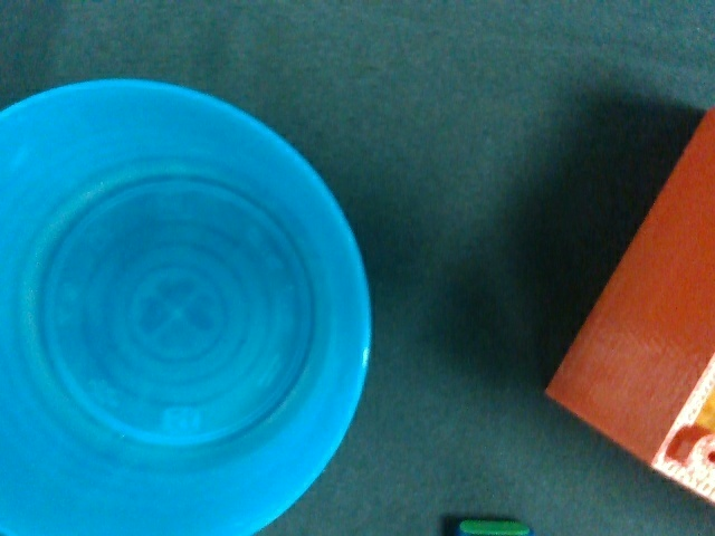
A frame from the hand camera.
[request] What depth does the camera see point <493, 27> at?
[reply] 210 mm.
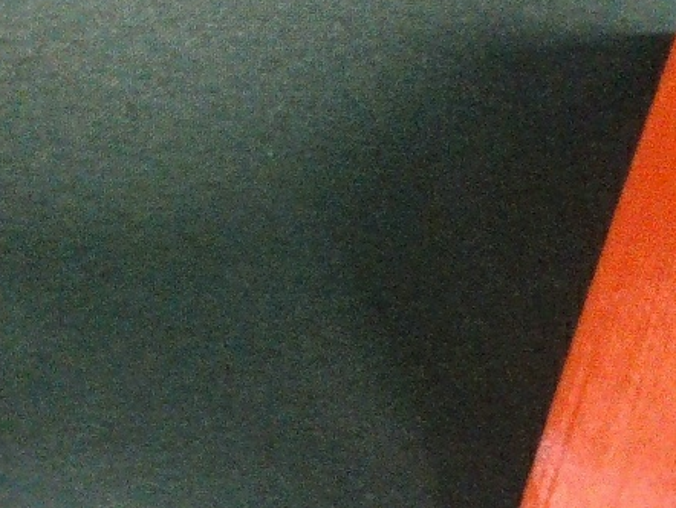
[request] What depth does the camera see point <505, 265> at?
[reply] 154 mm.
